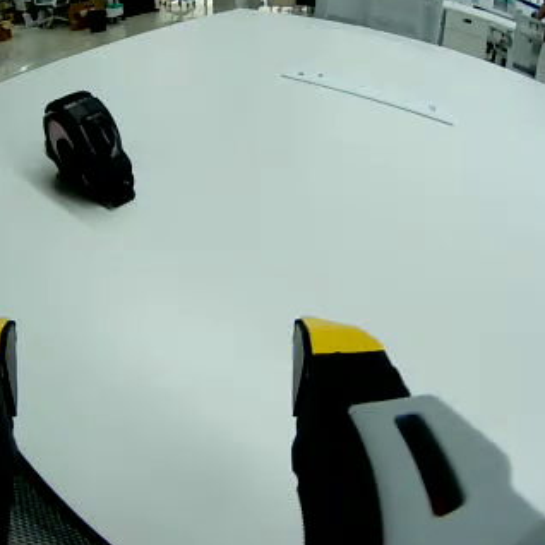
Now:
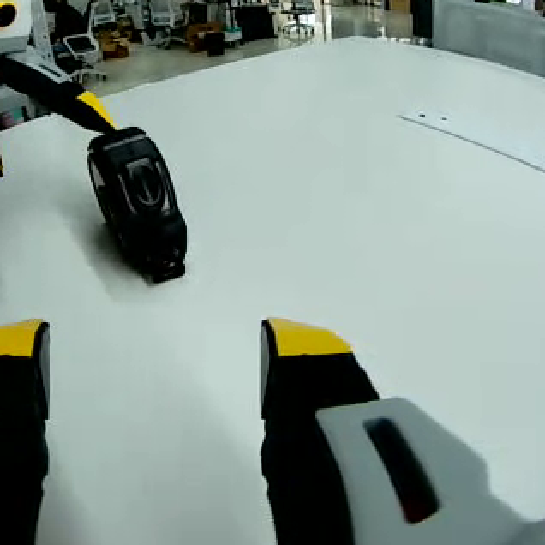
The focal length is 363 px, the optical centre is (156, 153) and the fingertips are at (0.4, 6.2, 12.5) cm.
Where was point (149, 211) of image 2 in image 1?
[106, 151]
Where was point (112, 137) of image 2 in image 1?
[67, 100]
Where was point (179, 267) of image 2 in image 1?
[130, 193]
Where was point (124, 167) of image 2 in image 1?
[84, 119]
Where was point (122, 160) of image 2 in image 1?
[82, 115]
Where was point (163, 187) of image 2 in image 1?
[113, 134]
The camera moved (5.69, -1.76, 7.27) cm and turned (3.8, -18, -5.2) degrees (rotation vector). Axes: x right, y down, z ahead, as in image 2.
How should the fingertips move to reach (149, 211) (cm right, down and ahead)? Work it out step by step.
In image 1: (106, 151)
Lens distortion: small
Corrected for the turn = (106, 151) rotated by (-3.8, 18, 5.2) degrees = (220, 176)
Disparity in x = 220 - 149 = 71 px
Pixels from centre = 220 - 156 = 64 px
Depth = (focal length * move right - pixels from centre * move ahead) / disparity = (363 * 5.69 - 64 * 7.27) / 71 = (2065.47 - 465.28) / 71 = 1600.19 / 71 = 22.5 cm
Right of the camera = (x - centre x) * depth / focal length = (149 - 156) * 22.5 / 363 = -0.4 cm
Down from the camera = (y - centre y) * depth / focal length = (211 - 153) * 22.5 / 363 = 3.6 cm
Offset = (right, down, depth) - fingertips = (-0.4, 3.6, 22.5) - (0.4, 6.2, 12.5) = (-0.8, -2.6, 10.0) cm
If I closed now, would that point be between the fingertips? no
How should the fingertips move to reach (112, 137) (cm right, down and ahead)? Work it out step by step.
In image 1: (67, 100)
Lens distortion: small
Corrected for the turn = (67, 100) rotated by (-3.8, 18, 5.2) degrees = (187, 123)
Disparity in x = 187 - 112 = 75 px
Pixels from centre = 187 - 156 = 31 px
Depth = (focal length * move right - pixels from centre * move ahead) / disparity = (363 * 5.69 - 31 * 7.27) / 75 = (2065.47 - 225.37) / 75 = 1840.1 / 75 = 24.5 cm
Right of the camera = (x - centre x) * depth / focal length = (112 - 156) * 24.5 / 363 = -3.0 cm
Down from the camera = (y - centre y) * depth / focal length = (137 - 153) * 24.5 / 363 = -1.1 cm
Offset = (right, down, depth) - fingertips = (-3.0, -1.1, 24.5) - (0.4, 6.2, 12.5) = (-3.4, -7.3, 12.0) cm
If I closed now, would that point be between the fingertips? no
